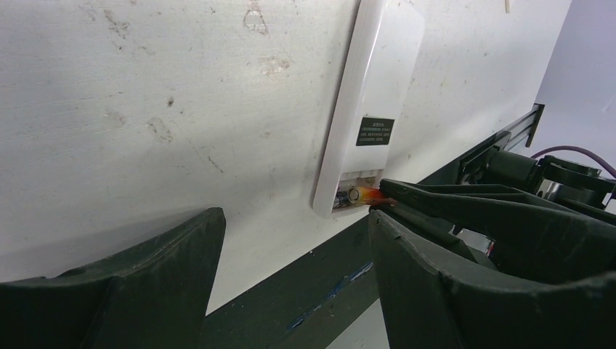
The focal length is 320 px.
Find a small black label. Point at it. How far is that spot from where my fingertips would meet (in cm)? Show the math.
Where the fingertips would meet: at (295, 214), depth ≈ 14.9 cm
Small black label: at (375, 129), depth ≈ 19.0 cm
Forward = object depth − fingertip depth = 19.0 − 14.9 = 4.1 cm
Right of the fingertips ≈ 4.7 cm
Down from the fingertips ≈ -4.7 cm
Total distance = √(forward² + right² + down²) = √(4.1² + 4.7² + (-4.7)²) = 7.8 cm
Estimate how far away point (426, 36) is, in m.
0.23
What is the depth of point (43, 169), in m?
0.10
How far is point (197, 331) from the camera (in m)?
0.12
